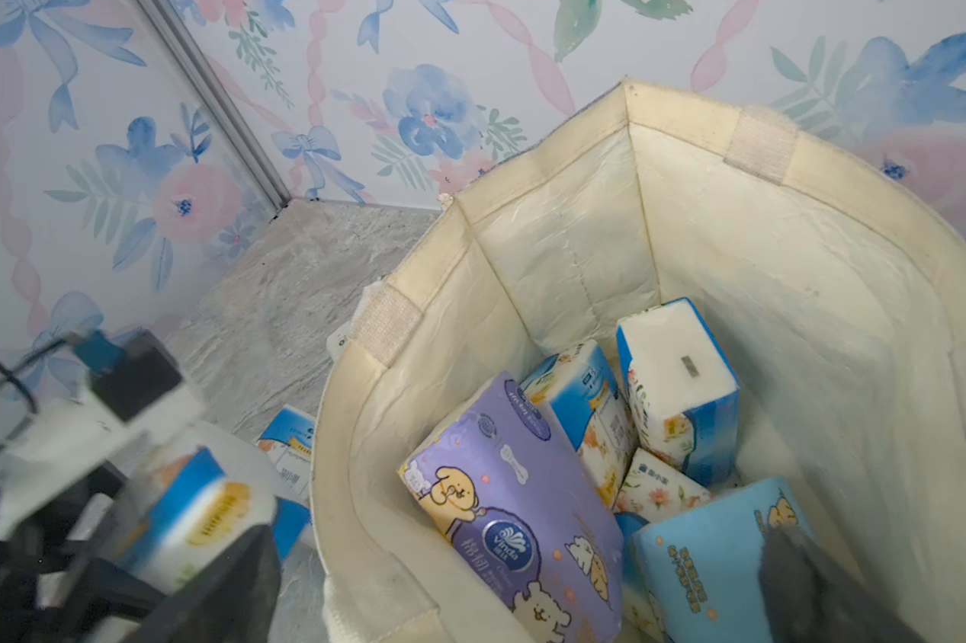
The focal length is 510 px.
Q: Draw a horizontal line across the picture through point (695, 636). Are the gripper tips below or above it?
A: above
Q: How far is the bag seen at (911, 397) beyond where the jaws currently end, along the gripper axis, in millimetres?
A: 125 mm
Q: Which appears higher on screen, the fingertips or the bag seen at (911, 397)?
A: the bag seen at (911, 397)
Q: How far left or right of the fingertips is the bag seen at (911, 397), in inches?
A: right: 6.9 in
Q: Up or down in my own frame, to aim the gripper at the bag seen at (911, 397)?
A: down
